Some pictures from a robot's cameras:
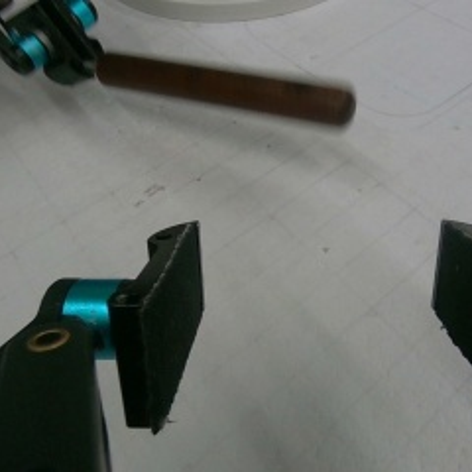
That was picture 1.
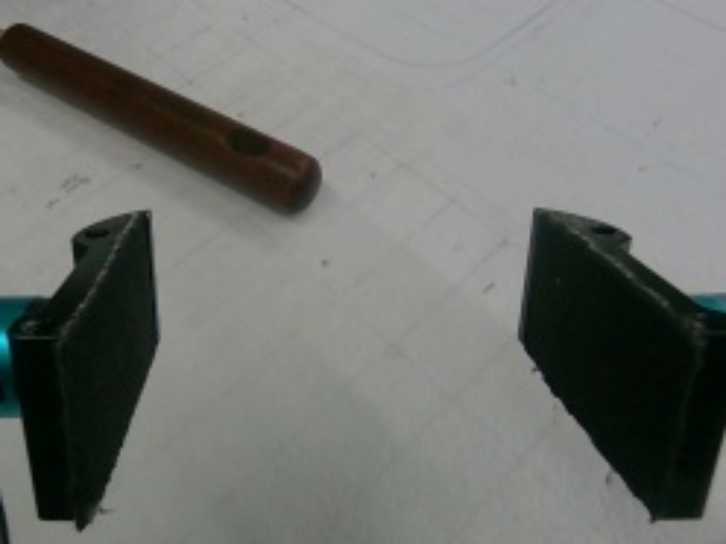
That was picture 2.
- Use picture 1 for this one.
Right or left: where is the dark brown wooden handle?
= right
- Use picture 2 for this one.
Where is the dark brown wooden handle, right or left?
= left
